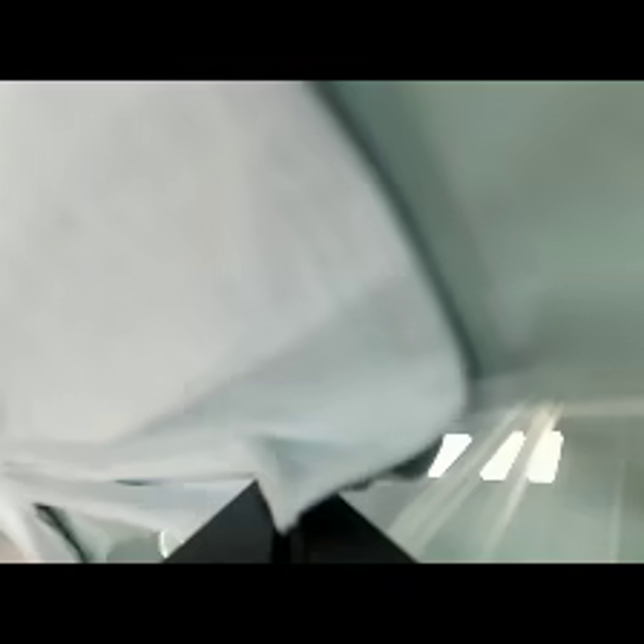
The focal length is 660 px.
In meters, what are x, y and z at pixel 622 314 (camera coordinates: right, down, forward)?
(0.062, -0.008, 0.120)

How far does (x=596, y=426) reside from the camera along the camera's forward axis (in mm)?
137

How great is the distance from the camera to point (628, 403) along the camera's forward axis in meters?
0.129

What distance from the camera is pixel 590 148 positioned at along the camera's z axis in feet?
0.344

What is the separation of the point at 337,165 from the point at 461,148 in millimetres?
30

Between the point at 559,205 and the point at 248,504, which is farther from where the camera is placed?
the point at 248,504

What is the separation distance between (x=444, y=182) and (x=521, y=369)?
4.4 cm

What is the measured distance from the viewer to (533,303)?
13.0 cm

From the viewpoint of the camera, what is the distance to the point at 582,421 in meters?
0.138

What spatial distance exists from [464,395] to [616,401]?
0.111 ft

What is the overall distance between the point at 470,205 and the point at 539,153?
0.018 metres

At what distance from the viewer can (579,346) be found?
0.424 ft

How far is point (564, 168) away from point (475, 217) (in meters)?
0.021

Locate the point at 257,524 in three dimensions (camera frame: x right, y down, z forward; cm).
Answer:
(-0.5, 3.8, 14.9)

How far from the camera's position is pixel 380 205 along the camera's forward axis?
140 millimetres

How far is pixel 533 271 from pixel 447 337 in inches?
1.13

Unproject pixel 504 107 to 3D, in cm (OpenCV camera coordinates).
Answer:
(3.7, -4.1, 10.9)

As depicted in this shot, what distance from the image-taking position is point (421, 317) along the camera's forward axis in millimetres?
151

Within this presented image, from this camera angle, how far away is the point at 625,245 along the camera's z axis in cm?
11.1
